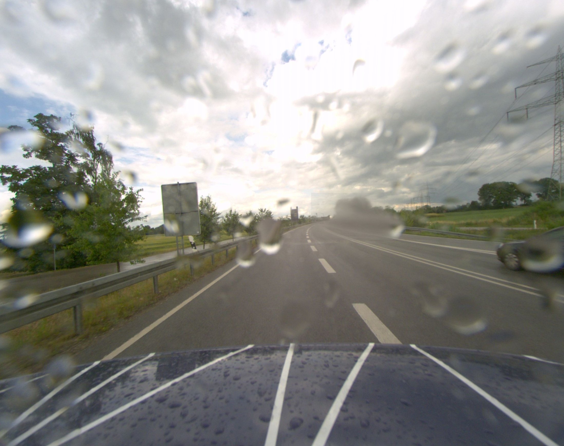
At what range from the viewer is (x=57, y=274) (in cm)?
2195

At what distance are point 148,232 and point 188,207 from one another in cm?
432

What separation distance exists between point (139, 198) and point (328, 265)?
10.5m

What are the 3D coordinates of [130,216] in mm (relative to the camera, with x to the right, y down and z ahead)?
(-7420, -308, 11962)

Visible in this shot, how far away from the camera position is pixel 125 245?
13631mm

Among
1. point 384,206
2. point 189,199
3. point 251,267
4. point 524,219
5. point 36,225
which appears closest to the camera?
point 251,267

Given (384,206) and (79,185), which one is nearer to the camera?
(79,185)

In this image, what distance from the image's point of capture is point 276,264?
9.89 meters

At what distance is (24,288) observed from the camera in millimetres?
16836

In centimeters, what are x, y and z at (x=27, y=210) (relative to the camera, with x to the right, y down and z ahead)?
(-2791, -138, 2730)

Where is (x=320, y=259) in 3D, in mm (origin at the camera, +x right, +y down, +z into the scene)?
(1835, 1701, 10801)

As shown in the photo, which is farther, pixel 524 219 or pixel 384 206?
pixel 384 206

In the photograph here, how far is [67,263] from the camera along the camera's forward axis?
25.9 metres

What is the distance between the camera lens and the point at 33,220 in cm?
2525

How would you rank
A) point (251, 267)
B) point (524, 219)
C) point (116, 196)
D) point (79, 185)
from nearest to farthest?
point (251, 267) → point (116, 196) → point (79, 185) → point (524, 219)

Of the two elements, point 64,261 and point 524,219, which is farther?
point 524,219

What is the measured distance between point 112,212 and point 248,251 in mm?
7222

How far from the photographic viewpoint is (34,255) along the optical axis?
24.9m

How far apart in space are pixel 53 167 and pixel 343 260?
35.9m

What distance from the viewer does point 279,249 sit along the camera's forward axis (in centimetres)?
1544

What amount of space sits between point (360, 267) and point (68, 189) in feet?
111

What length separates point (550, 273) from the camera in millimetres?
6684

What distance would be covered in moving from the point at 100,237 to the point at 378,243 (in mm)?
17356
